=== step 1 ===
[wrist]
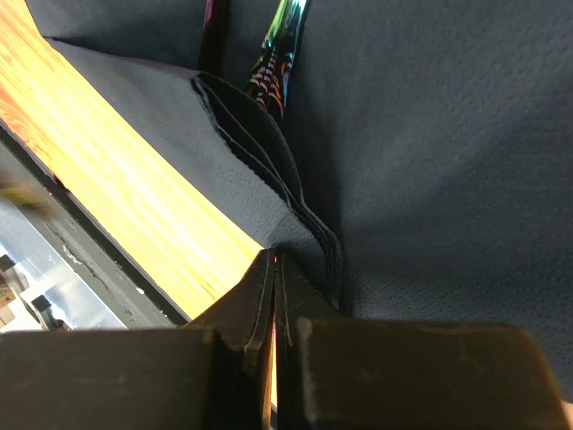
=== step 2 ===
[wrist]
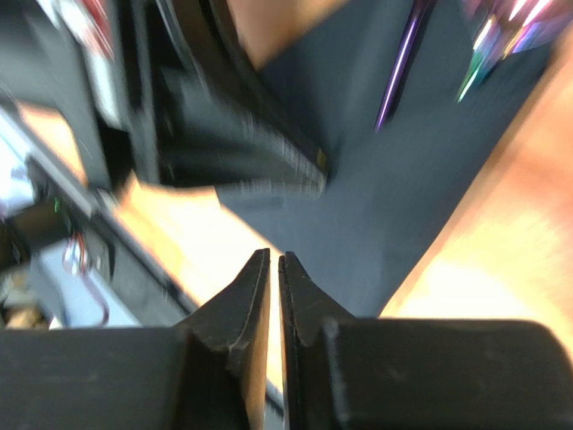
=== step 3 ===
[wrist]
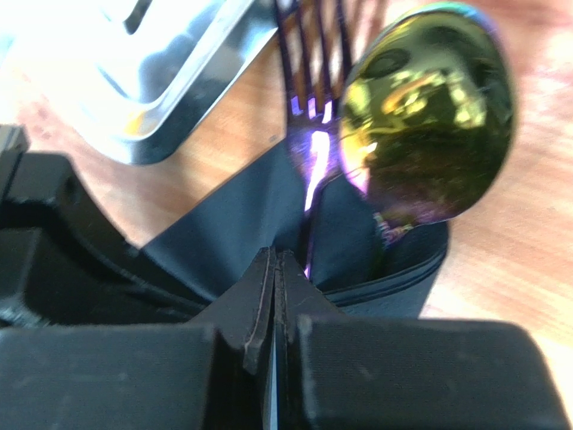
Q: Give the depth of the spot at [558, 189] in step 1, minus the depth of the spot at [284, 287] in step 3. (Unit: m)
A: -0.026 metres
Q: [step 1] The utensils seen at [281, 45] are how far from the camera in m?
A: roughly 0.099 metres
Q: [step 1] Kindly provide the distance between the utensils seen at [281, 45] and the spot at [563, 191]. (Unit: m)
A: roughly 0.072 metres
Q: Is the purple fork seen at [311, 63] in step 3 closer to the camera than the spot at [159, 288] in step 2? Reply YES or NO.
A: YES
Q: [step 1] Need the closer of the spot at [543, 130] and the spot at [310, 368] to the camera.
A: the spot at [310, 368]
